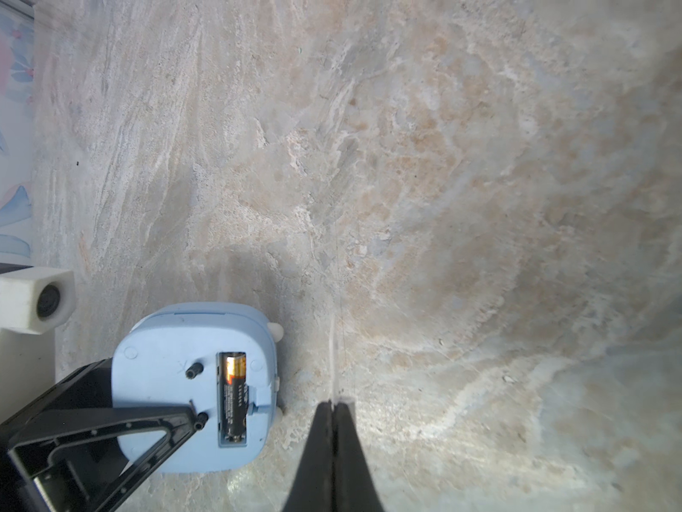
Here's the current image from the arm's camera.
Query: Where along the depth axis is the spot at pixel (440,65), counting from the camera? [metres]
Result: From the lens, the spot at pixel (440,65) is about 0.16 m away.
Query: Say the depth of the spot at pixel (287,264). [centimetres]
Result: Along the camera's viewing axis, the spot at pixel (287,264) is 21 cm out.
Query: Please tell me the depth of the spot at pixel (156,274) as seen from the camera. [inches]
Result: The estimated depth of the spot at pixel (156,274) from the camera is 11 in.
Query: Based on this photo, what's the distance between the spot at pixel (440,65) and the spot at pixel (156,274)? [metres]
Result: The segment joining the spot at pixel (440,65) and the spot at pixel (156,274) has a length of 0.30 m.
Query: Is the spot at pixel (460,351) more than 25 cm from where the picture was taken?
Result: Nope.
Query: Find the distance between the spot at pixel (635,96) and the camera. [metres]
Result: In camera coordinates, the spot at pixel (635,96) has a depth of 0.12 m.
